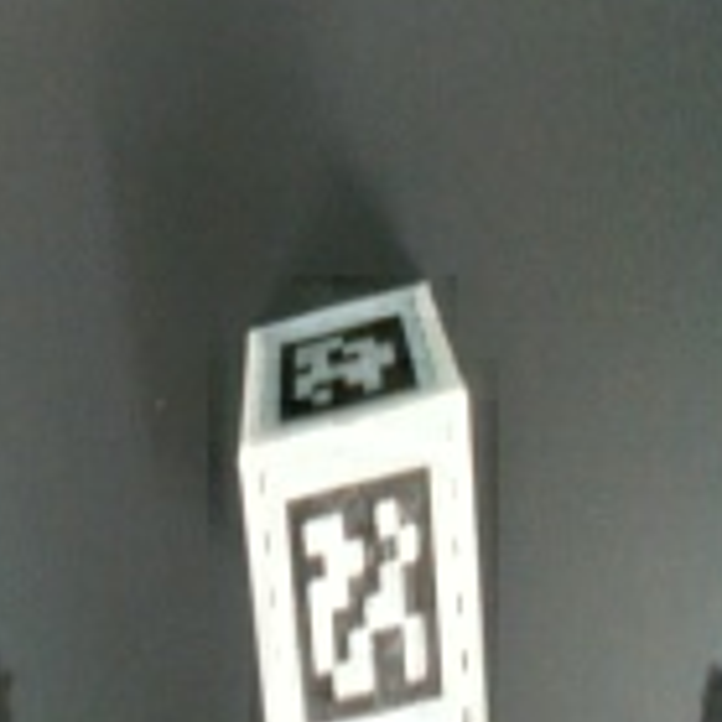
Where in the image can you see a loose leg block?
(371, 532)

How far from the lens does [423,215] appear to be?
13.7cm

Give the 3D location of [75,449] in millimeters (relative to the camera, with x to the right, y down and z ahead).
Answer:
(-49, 9, 137)

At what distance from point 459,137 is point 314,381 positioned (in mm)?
35

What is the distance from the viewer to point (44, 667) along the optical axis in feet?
0.47

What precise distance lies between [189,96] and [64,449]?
0.04 m

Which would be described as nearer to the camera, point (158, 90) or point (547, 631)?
point (158, 90)

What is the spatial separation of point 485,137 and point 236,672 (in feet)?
0.23

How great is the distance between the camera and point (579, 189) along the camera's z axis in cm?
13.9

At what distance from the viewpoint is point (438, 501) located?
11.2cm

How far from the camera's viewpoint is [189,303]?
135 mm

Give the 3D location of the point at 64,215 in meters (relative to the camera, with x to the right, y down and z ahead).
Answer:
(-0.048, -0.013, 0.130)

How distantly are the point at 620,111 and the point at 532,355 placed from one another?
1.05 inches

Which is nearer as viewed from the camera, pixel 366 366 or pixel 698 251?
pixel 366 366

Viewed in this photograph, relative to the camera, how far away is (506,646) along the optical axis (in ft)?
0.50

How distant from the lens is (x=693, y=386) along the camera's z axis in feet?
0.48

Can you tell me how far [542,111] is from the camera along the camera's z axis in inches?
5.34
